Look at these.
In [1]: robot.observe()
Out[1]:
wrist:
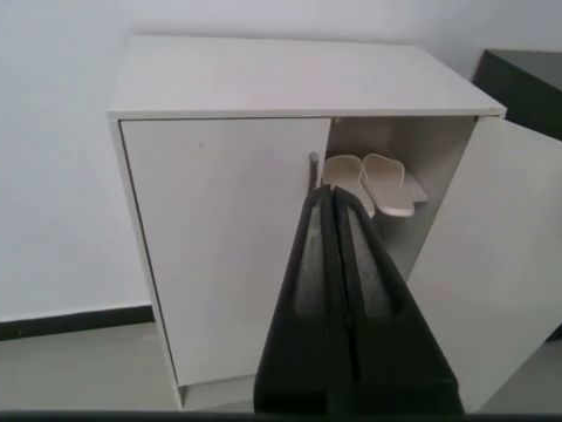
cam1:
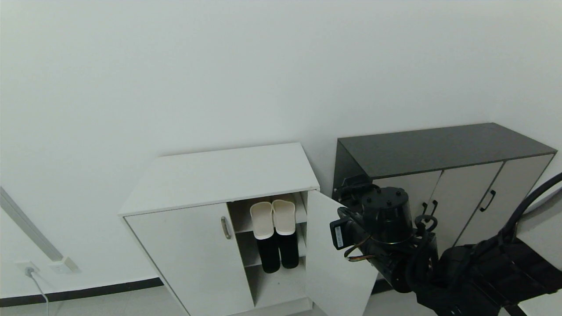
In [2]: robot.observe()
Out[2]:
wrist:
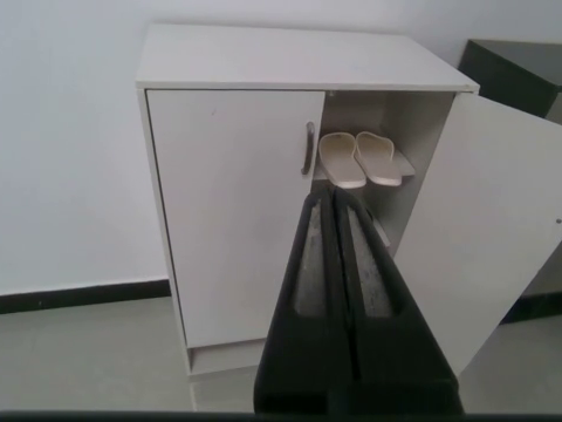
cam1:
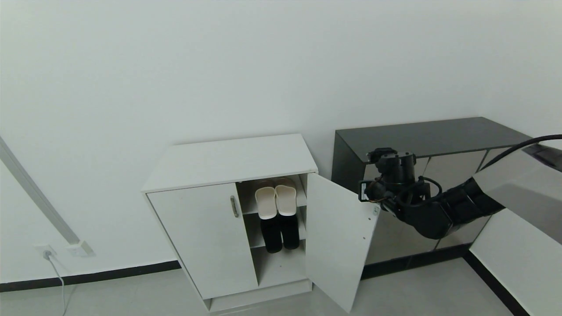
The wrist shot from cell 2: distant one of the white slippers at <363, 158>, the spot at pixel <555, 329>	the spot at pixel <555, 329>
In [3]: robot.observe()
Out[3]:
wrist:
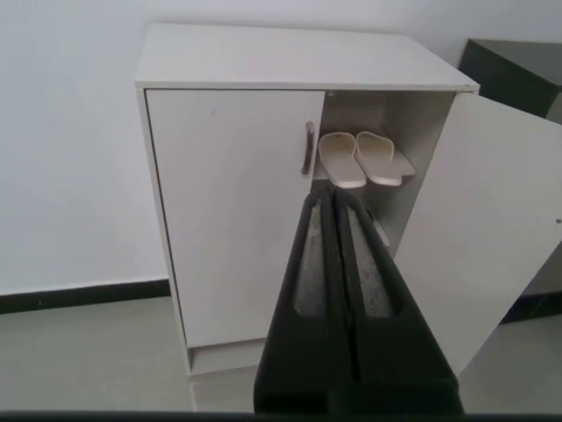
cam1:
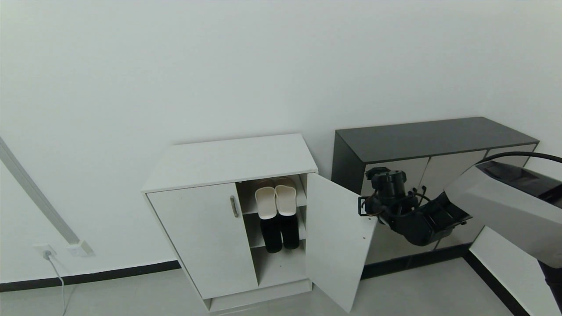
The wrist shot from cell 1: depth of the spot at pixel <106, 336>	1.093 meters
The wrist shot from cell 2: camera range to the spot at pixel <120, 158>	0.893 meters
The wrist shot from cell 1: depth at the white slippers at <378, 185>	0.718 meters
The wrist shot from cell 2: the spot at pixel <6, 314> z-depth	1.134 meters
